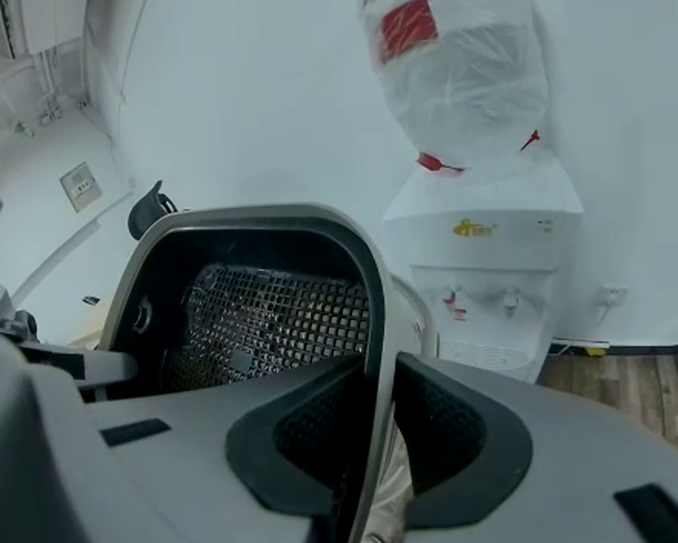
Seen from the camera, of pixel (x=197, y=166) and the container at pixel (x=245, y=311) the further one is pixel (x=197, y=166).
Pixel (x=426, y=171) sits 38.4cm from the camera.
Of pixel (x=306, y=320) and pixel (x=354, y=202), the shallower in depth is pixel (x=306, y=320).
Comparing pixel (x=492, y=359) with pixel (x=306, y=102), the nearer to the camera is pixel (x=492, y=359).
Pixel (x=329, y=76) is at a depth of 48.8cm.
